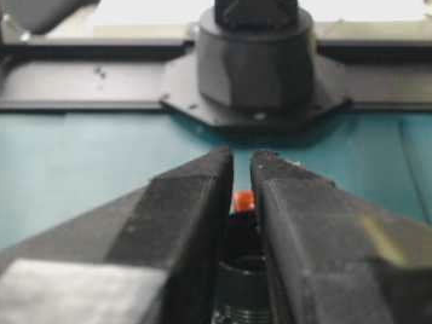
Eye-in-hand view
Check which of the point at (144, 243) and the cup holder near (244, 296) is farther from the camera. The cup holder near (244, 296)
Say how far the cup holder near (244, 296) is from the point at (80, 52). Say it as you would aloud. Fifty-seven centimetres
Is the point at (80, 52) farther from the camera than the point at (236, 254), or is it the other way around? The point at (80, 52)
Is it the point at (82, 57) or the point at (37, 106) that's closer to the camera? The point at (37, 106)
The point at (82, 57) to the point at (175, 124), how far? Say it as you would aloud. Twenty-three centimetres
